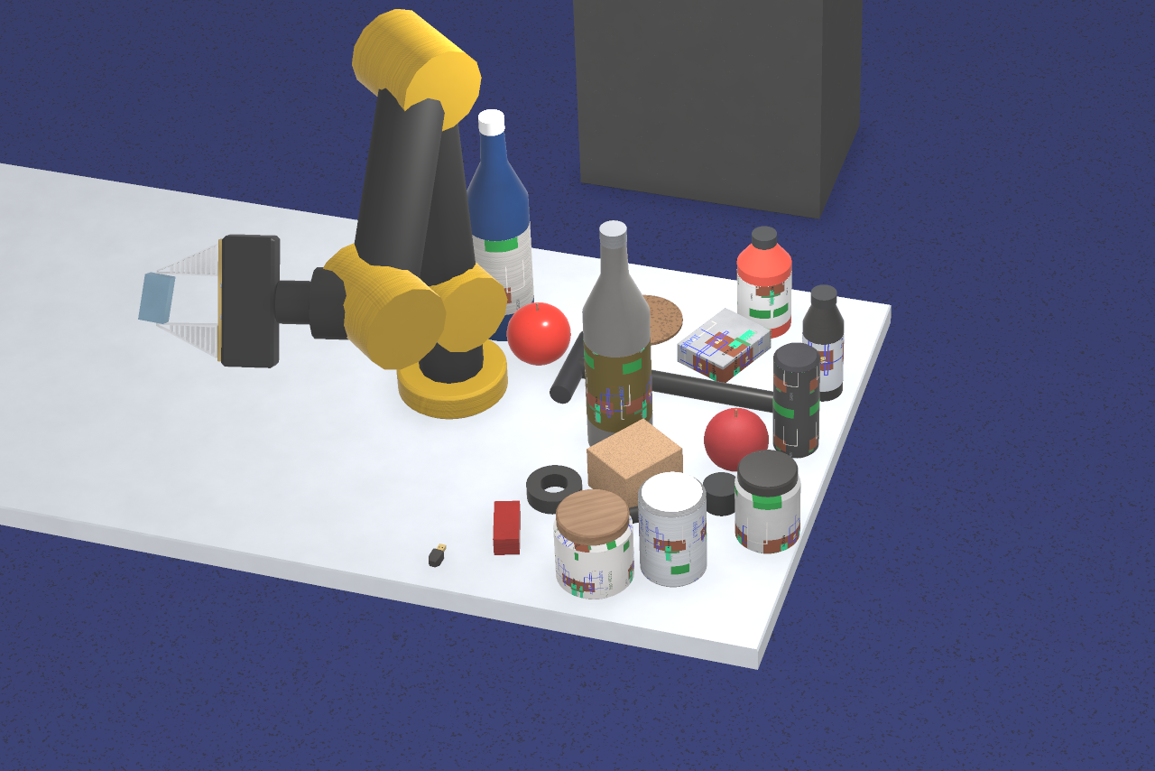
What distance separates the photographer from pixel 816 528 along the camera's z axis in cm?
470.1

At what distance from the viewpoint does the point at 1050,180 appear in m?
5.371

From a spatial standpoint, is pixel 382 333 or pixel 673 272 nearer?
pixel 382 333

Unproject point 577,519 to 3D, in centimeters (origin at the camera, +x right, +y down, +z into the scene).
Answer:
(0.0, 14.5, 340.6)

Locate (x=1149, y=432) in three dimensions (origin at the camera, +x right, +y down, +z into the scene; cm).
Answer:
(87.9, 7.3, 484.5)

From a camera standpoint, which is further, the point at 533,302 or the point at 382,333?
the point at 533,302

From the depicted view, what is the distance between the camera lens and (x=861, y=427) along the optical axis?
4880mm

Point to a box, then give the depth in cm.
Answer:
(632, 459), 353.9 cm

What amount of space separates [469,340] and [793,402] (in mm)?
383

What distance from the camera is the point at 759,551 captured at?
3.484 meters

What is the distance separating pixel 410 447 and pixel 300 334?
10.29 inches

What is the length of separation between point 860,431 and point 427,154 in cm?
162.2

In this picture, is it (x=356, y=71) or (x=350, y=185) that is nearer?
(x=356, y=71)

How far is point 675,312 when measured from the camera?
3.831 m

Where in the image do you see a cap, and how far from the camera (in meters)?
(720, 494), 3.528 meters

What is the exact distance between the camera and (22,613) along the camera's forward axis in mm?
4619

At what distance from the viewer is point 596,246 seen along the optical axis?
526.9cm

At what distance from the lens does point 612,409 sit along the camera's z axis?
3581 millimetres

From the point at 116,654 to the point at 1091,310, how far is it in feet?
5.477
